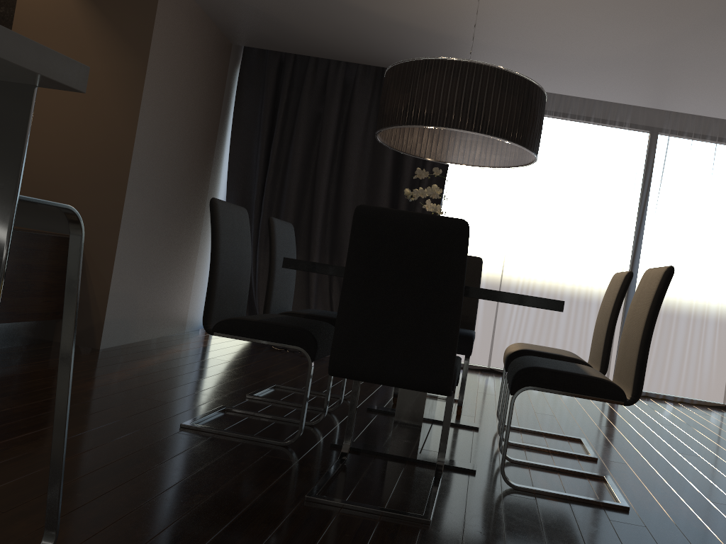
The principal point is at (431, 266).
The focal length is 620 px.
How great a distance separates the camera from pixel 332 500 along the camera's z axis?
1.99 m

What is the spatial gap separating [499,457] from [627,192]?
361 centimetres

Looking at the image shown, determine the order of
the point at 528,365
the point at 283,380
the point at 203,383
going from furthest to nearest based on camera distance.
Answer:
the point at 283,380 → the point at 203,383 → the point at 528,365

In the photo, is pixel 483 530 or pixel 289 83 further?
pixel 289 83

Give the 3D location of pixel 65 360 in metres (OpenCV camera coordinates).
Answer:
(-0.82, 0.21, 1.39)

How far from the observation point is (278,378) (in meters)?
3.92

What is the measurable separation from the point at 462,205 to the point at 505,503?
12.3 feet

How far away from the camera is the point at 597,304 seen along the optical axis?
5.71 m

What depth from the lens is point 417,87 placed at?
2741 mm

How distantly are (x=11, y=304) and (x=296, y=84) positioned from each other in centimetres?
305

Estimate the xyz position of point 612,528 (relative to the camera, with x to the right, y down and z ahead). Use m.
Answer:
(0.63, 0.92, 2.18)

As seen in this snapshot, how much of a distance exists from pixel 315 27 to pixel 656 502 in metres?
3.91

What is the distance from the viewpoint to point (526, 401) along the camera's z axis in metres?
4.52

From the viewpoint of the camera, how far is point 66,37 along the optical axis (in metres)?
4.06

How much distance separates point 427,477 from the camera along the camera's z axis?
7.97ft

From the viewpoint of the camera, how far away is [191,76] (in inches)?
184

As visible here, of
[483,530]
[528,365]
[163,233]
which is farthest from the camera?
[163,233]

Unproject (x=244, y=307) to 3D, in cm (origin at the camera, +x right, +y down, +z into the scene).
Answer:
(-88, 19, 294)

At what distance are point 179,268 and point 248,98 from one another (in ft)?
5.66

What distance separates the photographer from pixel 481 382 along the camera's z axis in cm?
506

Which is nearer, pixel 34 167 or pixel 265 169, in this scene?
pixel 34 167

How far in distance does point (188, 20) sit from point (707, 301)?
494 cm
